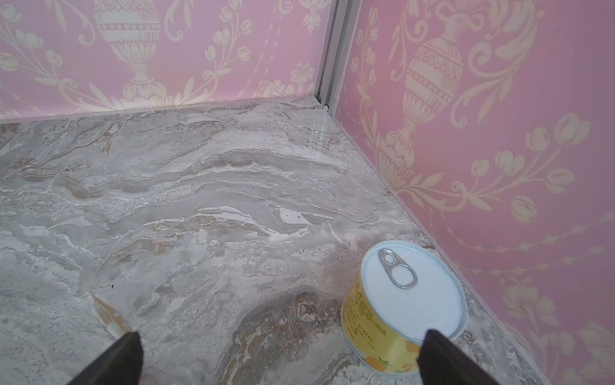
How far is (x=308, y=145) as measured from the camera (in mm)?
423

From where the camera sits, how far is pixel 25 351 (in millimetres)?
190

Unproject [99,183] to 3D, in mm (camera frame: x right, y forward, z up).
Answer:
(-243, 304, 10)

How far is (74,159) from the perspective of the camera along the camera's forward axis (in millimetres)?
321

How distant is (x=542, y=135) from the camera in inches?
10.86

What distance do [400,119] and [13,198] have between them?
0.48m

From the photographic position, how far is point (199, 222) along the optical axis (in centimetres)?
29.6

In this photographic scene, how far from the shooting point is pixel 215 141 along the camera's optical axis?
1.291 feet

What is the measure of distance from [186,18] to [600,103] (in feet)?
1.51

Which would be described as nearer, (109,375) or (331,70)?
(109,375)

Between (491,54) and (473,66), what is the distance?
2.0 cm

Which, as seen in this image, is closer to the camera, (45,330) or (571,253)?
(45,330)

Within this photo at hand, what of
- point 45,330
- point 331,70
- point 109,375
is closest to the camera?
point 109,375

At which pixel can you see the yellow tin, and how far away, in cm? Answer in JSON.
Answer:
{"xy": [404, 310], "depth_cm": 20.3}

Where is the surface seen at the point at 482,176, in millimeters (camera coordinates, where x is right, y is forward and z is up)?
(186, 329, 17)

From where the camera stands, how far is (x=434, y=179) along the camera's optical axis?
386mm

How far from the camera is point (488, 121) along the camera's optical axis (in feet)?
1.03

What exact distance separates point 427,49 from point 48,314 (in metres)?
0.46
